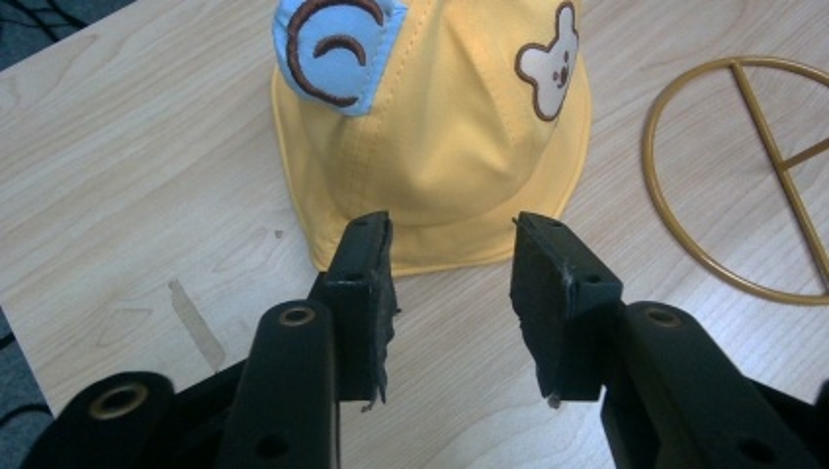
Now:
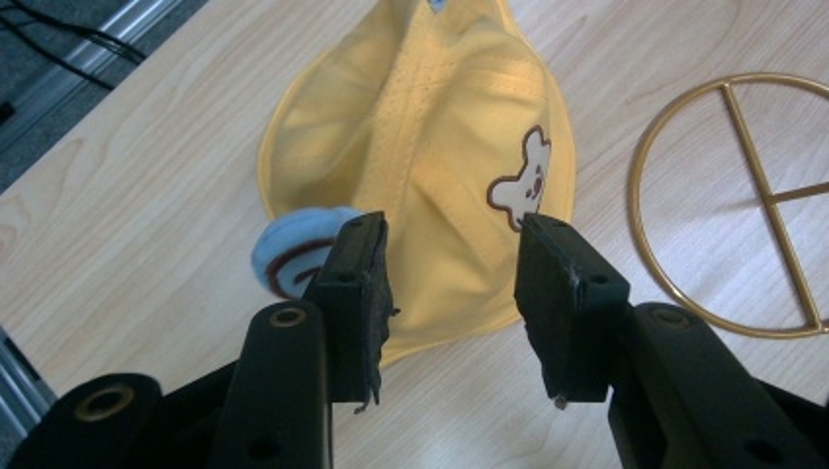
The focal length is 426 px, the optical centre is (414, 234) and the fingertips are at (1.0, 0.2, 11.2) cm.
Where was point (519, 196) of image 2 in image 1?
[547, 73]
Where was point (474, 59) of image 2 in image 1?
out of view
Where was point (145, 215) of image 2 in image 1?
[144, 111]
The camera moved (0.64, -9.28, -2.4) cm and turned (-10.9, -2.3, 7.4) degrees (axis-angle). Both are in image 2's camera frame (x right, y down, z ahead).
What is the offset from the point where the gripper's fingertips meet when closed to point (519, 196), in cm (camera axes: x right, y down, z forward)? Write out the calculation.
Match in image 1: (547, 73)
Lens distortion: small
With the camera's turn undone = (547, 73) rotated by (10.9, 2.3, -7.4) degrees = (551, -51)
Shift in y = -51 - 196 = -247 px
Pixels from centre = -51 - 234 = -285 px
Depth = (focal length * move down - pixels from centre * move ahead) / shift = (426 * (-9.28) - (-285) * (-2.4)) / (-247) = (-3953.28 - 684) / (-247) = -4637.28 / (-247) = 18.8 cm
Right of the camera = (x - centre x) * depth / focal length = (519 - 414) * 18.8 / 426 = 4.6 cm
Down from the camera = (y - centre y) * depth / focal length = (196 - 234) * 18.8 / 426 = -1.7 cm
From the fingertips = (right, down, depth) - fingertips = (4.6, -1.7, 18.8) - (1.0, 0.2, 11.2) = (3.6, -1.9, 7.6) cm
Between the fingers? no
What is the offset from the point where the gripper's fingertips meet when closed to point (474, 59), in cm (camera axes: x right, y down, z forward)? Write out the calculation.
Match in image 1: out of view, so can't triangulate
Estimated depth ~ 15.5 cm
Right of the camera = (x - centre x) * depth / focal length = (474 - 414) * 15.5 / 426 = 2.2 cm
Down from the camera = (y - centre y) * depth / focal length = (59 - 234) * 15.5 / 426 = -6.4 cm
From the fingertips = (right, down, depth) - fingertips = (2.2, -6.4, 15.5) - (1.0, 0.2, 11.2) = (1.2, -6.6, 4.3) cm
Between the fingers? no
